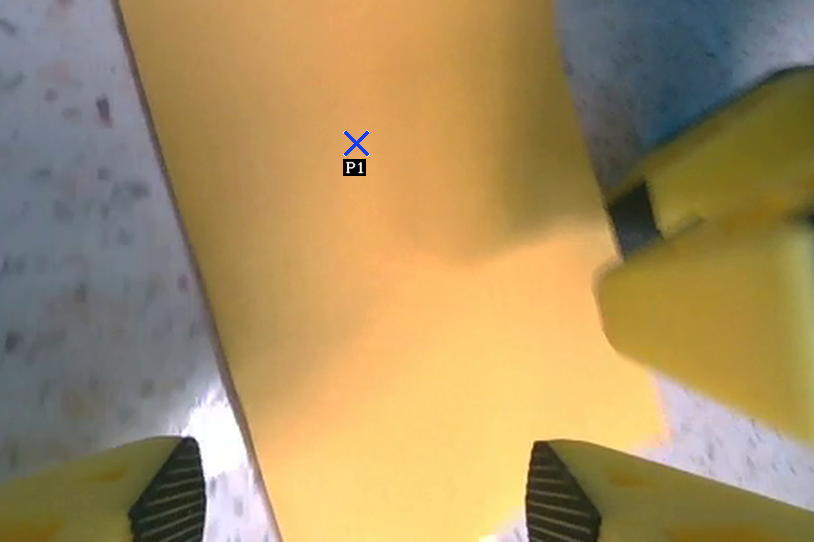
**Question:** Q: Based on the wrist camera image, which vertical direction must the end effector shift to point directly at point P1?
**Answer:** Up.

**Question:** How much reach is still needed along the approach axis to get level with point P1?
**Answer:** ~4.8 cm.

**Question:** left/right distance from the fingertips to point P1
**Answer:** 0.2 cm to the left.

